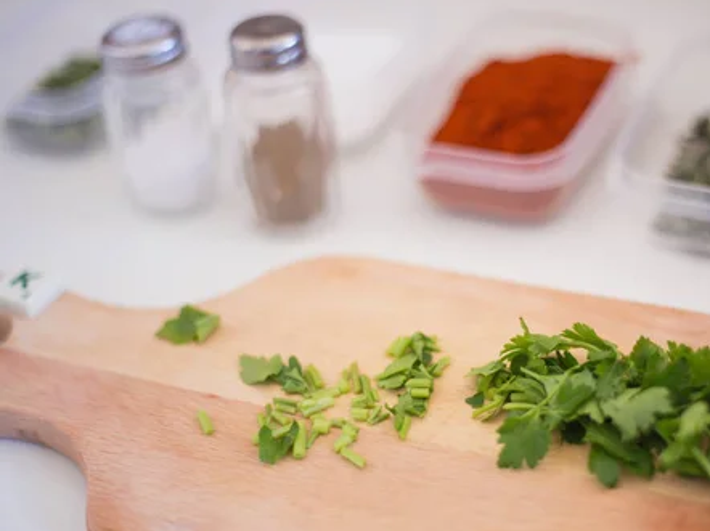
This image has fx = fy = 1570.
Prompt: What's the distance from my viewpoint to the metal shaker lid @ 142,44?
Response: ~24.2 inches

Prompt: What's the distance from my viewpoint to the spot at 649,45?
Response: ~29.8 inches

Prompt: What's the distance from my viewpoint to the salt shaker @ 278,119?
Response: ~24.7 inches

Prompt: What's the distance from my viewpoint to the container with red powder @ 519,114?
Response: ~25.3 inches

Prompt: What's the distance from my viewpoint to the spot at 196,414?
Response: ~21.7 inches

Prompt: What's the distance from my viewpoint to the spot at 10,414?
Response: ~21.8 inches

